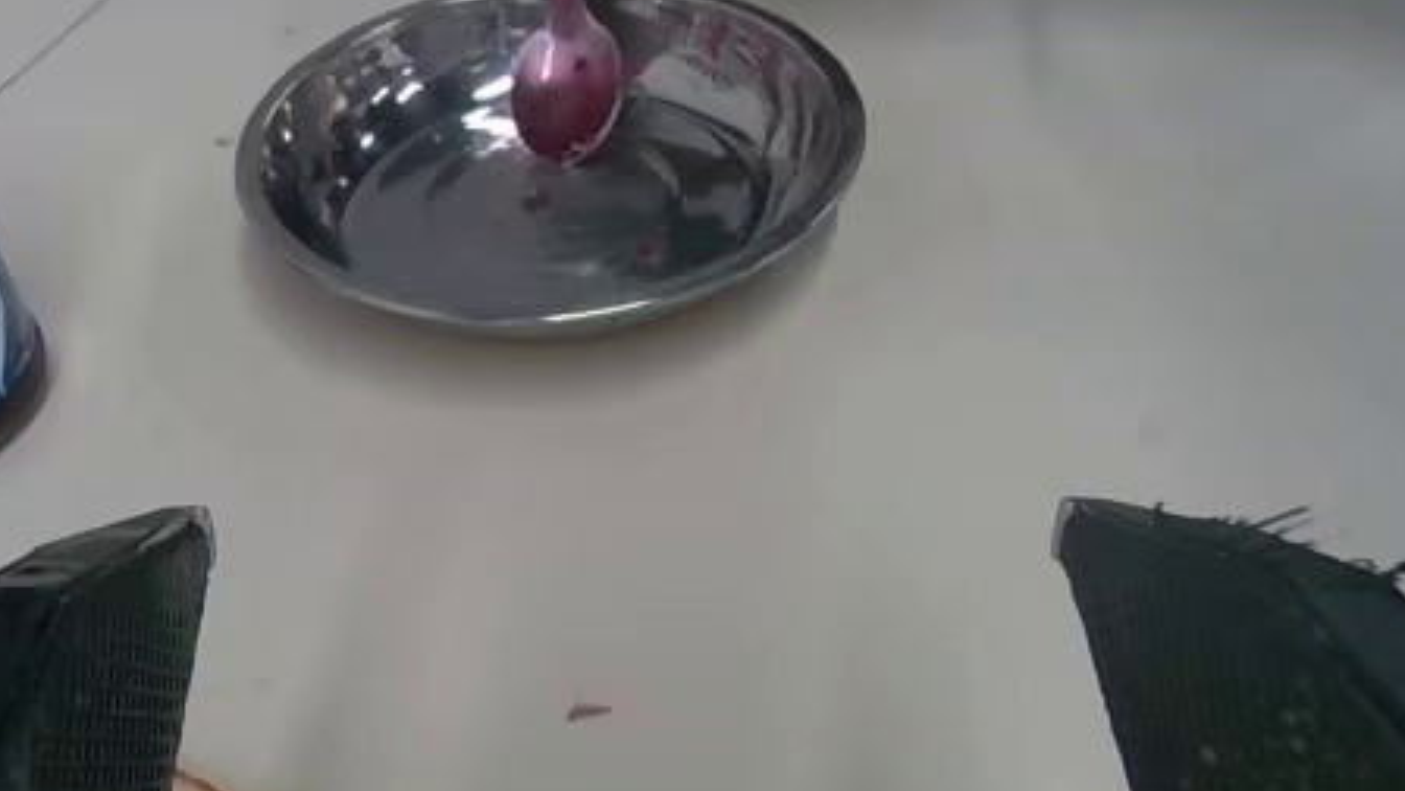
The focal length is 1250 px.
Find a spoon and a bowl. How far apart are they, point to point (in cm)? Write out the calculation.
Spoon: at (569, 89), depth ≈ 29.7 cm
Bowl: at (387, 174), depth ≈ 30.2 cm
Gap in the image plane ≈ 4.8 cm
Depth gap = 30.2 − 29.7 = 0.5 cm
Distance = √(gap in the image plane² + depth gap²) = √(4.8² + 0.5²) = 4.8 cm
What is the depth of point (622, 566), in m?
0.22
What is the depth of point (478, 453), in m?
0.24
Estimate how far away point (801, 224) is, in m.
0.25
